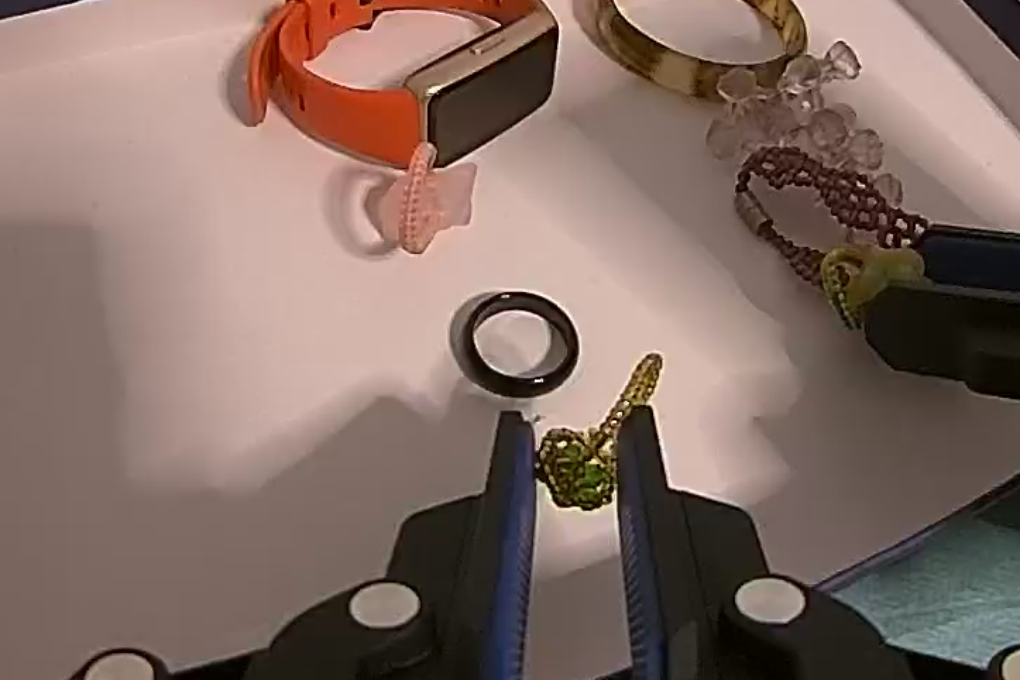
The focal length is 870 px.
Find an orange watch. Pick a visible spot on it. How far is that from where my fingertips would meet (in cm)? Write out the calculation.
Where the fingertips would meet: pixel (567, 441), depth: about 13.1 cm
Orange watch: pixel (457, 103), depth: about 18.2 cm
Forward = object depth - fingertip depth = 18.2 - 13.1 = 5.1 cm
Right of the fingertips: about -2.3 cm
Down from the fingertips: about -5.8 cm
Total distance = sqrt(forward^2 + right^2 + down^2) = sqrt(5.1^2 + (-2.3)^2 + (-5.8)^2) = 8.1 cm
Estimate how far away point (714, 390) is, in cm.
16.7
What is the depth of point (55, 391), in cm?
14.0
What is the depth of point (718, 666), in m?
0.073
